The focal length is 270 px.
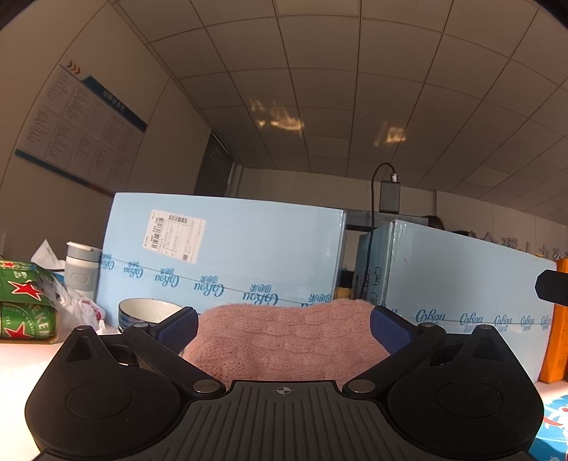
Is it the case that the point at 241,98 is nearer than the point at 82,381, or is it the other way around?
the point at 82,381

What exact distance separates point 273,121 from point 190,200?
296.6 cm

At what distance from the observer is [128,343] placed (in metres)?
0.08

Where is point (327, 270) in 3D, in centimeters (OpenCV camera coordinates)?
(5.7, 3.8, 36.0)

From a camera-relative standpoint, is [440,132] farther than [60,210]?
Yes

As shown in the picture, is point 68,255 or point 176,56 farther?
point 176,56

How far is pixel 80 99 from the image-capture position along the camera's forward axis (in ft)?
4.41

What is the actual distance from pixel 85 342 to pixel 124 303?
314 millimetres

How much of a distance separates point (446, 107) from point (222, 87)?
7.594ft

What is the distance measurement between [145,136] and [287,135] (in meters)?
1.84

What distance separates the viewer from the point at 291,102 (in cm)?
257.0

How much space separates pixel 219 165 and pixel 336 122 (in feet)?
6.37

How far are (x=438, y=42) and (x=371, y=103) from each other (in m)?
1.06

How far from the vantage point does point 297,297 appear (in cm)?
36.4

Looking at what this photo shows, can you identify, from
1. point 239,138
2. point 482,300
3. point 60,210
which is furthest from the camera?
point 239,138

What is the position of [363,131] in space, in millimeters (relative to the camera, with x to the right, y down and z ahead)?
(925, -1334, 2862)

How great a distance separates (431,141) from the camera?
8.709 feet

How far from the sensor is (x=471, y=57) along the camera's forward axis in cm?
127.1

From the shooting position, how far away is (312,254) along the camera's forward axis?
36.9 cm

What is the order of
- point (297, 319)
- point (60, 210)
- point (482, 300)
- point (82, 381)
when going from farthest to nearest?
point (60, 210) → point (482, 300) → point (297, 319) → point (82, 381)

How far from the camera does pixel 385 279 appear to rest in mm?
353

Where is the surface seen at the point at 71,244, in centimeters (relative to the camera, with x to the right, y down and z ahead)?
(-45.4, 0.2, 42.5)

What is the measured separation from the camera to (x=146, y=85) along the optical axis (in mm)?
1991
